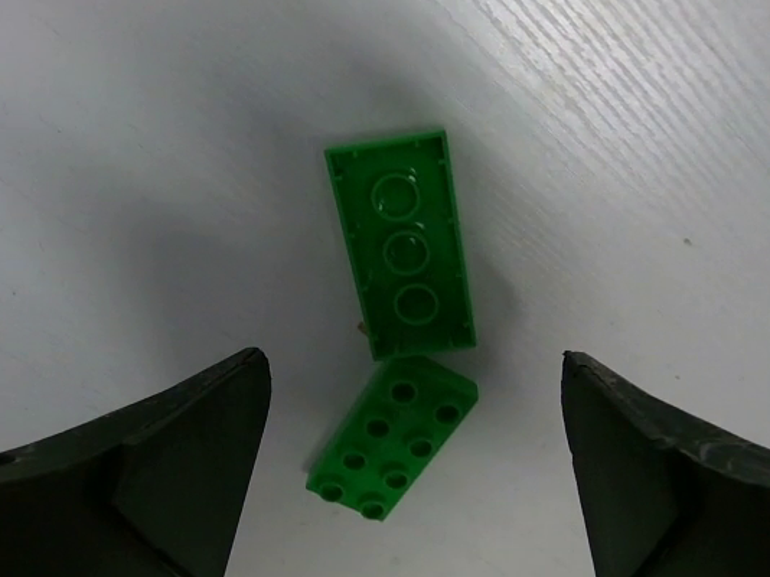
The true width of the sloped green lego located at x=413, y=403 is 3 cm.
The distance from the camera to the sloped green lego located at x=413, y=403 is 18 cm.
